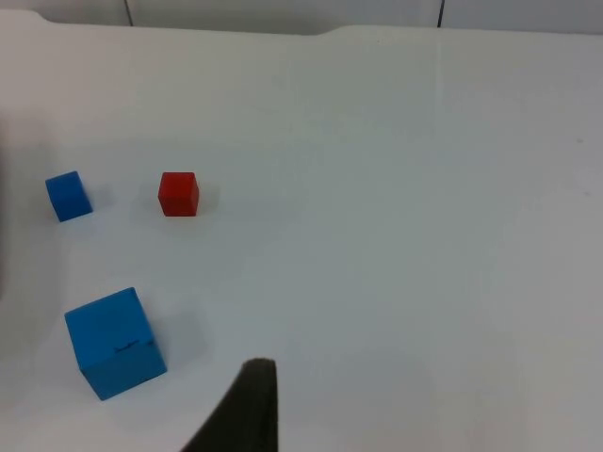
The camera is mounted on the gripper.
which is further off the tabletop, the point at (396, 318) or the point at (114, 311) The point at (114, 311)
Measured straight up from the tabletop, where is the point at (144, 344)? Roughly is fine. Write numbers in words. Four centimetres
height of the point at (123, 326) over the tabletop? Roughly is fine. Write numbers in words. Five centimetres
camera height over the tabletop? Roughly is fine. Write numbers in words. Thirty-eight centimetres
